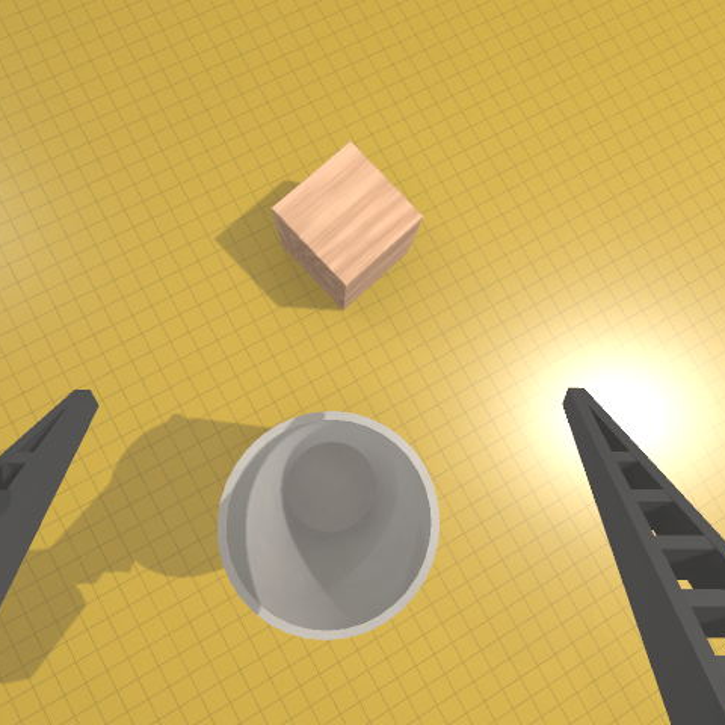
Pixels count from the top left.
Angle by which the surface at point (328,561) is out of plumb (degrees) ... 7°
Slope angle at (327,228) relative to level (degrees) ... 0°
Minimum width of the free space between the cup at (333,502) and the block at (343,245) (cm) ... 6.4 centimeters
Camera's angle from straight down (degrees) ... 8°
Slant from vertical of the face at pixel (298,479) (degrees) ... 89°
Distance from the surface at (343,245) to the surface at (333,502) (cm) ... 13.3 centimeters
